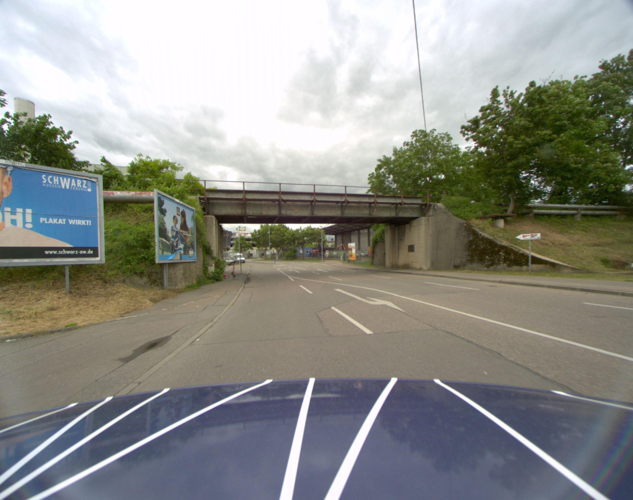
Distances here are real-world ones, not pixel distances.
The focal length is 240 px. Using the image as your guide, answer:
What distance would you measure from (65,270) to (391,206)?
62.6 ft

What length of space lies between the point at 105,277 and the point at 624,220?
1484 inches

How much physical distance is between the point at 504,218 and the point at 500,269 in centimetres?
445

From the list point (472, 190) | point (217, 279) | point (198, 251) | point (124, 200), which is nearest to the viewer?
point (124, 200)

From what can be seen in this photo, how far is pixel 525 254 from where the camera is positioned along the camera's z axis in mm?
14896

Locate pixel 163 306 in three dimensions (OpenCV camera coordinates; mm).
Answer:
(-5440, 1978, 8432)

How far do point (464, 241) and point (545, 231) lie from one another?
6.78 meters

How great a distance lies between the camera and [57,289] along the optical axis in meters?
7.28

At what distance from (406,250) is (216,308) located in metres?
18.2

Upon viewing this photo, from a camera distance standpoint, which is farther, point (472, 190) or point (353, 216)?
point (472, 190)

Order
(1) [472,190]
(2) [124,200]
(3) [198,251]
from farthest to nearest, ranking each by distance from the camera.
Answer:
(1) [472,190], (3) [198,251], (2) [124,200]

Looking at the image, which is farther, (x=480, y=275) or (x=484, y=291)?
(x=480, y=275)

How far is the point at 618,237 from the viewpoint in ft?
61.0

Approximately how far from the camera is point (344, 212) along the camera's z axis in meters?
19.2

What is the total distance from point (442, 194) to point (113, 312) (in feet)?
110

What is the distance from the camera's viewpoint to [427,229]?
2029 centimetres

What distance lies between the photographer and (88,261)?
7432 millimetres

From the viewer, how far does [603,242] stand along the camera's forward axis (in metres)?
17.3

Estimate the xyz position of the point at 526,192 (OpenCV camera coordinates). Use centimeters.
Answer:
(1487, -403, 1759)

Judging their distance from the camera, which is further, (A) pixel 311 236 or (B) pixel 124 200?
(A) pixel 311 236

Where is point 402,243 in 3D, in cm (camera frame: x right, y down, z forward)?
(799, -56, 2282)

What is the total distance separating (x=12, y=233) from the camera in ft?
21.1

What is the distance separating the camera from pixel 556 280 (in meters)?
12.6
